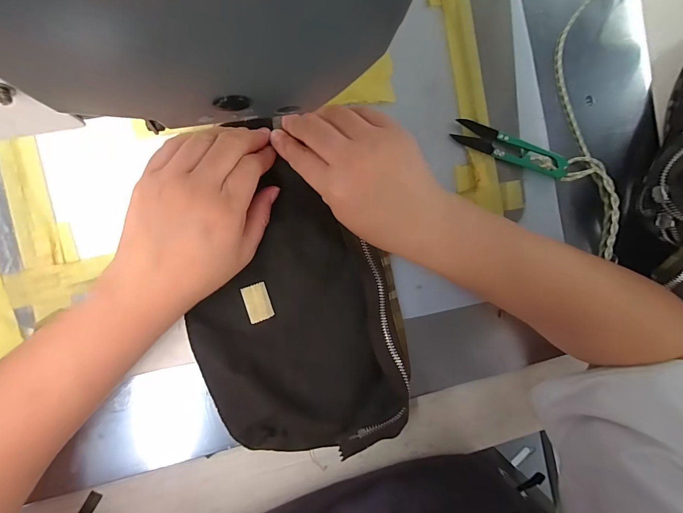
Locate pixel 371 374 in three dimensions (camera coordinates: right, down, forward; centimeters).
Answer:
(2.3, 9.3, 26.6)

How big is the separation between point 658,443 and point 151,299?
323mm

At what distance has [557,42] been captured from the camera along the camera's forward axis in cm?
30.4

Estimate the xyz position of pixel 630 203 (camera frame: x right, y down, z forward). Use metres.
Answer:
(0.278, -0.051, 0.325)

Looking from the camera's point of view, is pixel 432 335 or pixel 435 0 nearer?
pixel 435 0

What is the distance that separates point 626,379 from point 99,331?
35.2 cm

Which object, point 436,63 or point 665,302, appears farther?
point 436,63

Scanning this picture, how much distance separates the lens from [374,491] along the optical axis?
24.6cm

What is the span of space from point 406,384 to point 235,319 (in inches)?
5.58

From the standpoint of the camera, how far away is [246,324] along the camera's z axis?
25.5 centimetres

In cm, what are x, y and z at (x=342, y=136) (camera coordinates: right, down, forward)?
(0.0, -7.5, 21.1)

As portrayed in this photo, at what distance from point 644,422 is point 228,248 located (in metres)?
0.291

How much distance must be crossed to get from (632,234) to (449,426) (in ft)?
0.831

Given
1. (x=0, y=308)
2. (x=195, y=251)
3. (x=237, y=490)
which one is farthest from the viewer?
(x=237, y=490)

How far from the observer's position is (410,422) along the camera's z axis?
0.301m

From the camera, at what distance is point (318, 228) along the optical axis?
257 mm

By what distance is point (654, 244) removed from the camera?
30.6 centimetres

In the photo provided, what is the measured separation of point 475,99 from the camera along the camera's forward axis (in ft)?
0.949

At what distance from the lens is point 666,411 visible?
21.7cm

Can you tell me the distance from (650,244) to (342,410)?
31.4 centimetres

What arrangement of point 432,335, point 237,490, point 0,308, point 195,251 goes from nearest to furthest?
point 195,251 → point 0,308 → point 237,490 → point 432,335

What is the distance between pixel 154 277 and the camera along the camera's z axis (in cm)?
20.3
